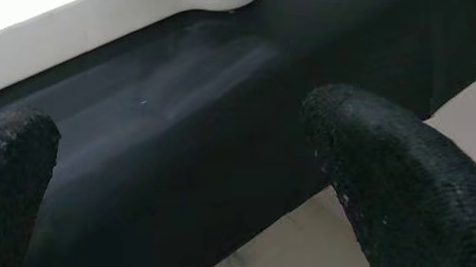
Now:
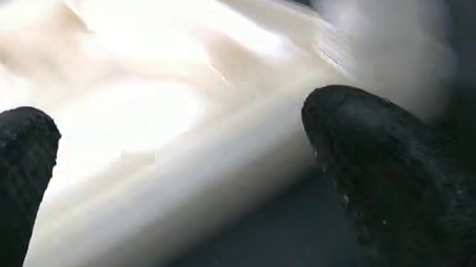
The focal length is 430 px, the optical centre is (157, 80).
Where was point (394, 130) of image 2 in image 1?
on the gripper
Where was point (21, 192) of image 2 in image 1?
on the gripper
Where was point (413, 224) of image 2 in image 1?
on the gripper
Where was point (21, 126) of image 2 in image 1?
on the gripper
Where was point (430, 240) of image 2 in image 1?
on the gripper
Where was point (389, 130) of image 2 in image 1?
on the gripper
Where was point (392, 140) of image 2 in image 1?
on the gripper
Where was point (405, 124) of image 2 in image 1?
on the gripper
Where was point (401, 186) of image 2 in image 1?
on the gripper
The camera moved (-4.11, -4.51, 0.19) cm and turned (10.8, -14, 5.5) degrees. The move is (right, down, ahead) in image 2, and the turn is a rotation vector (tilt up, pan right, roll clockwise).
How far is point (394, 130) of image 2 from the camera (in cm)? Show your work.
Match in image 1: it moves with the camera, so can't triangulate
Depth by eye ≈ 7.3 cm
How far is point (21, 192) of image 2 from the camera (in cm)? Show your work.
Match in image 1: it moves with the camera, so can't triangulate
Depth by eye ≈ 8.0 cm
